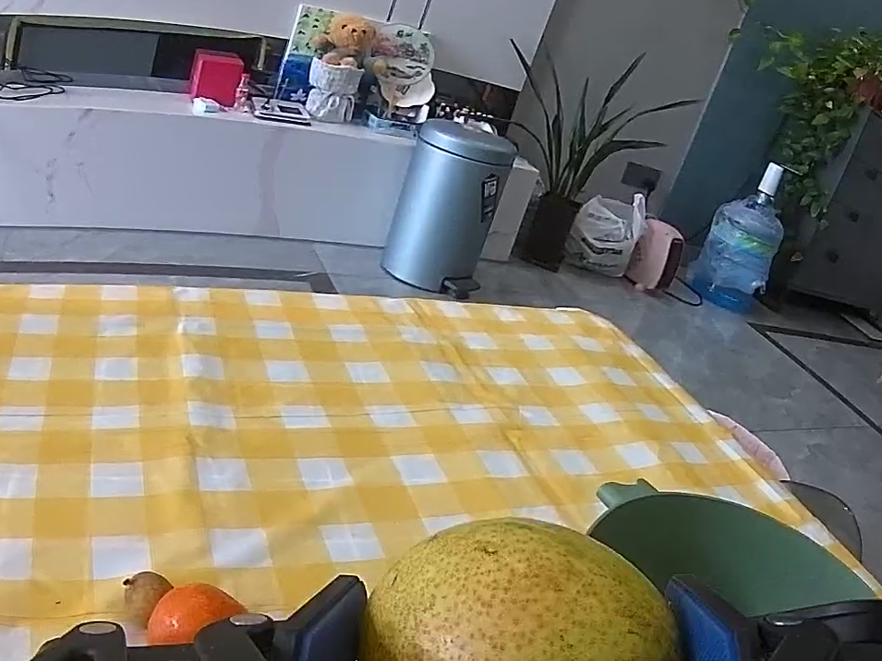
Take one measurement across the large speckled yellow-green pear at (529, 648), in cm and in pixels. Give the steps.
True size ≈ 6.0 cm
Edges: (359, 648), (681, 648)
Size in pixels = 681 - 359 = 322 px
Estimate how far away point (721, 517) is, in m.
0.36
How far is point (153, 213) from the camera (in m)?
1.44
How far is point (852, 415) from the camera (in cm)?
207.3
